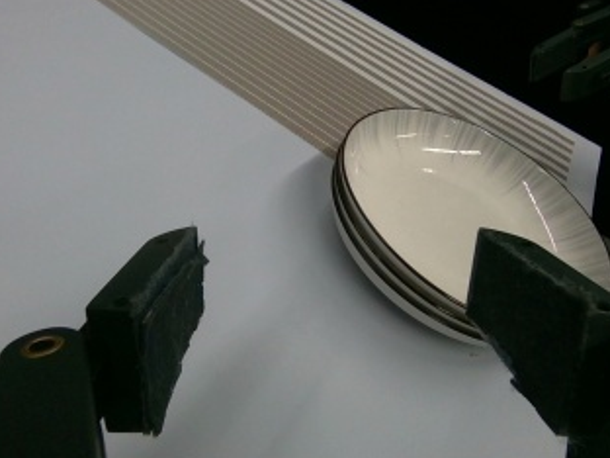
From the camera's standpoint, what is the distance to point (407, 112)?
311mm

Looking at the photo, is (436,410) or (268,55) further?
(268,55)

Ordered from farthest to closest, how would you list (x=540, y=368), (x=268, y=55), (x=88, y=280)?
(x=268, y=55)
(x=88, y=280)
(x=540, y=368)

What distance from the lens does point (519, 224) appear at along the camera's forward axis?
306 mm

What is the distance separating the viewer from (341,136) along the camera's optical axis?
0.355 metres

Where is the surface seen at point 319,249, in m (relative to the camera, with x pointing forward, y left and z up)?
(0.263, -0.009, -0.013)

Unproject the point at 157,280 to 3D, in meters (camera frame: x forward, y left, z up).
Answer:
(0.077, 0.027, -0.009)

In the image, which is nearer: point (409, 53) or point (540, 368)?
point (540, 368)

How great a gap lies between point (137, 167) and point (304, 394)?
16.7cm

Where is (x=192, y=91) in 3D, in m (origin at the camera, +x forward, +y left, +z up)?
(0.332, 0.088, 0.108)

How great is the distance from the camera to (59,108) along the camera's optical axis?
0.272 metres

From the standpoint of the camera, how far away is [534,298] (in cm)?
7.9

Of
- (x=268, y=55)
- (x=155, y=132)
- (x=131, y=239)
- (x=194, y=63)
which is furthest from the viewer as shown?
(x=268, y=55)

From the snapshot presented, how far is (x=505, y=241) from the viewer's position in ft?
0.297

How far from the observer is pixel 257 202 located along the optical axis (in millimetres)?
272

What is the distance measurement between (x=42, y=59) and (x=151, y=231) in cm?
17.4

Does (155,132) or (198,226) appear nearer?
(198,226)

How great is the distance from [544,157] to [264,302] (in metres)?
0.365

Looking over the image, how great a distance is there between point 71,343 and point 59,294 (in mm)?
150

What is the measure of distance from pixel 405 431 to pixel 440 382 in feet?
0.123

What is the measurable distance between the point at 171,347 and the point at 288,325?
0.145 m

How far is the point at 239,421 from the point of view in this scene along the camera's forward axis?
7.18 inches

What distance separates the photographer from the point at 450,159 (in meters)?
0.324
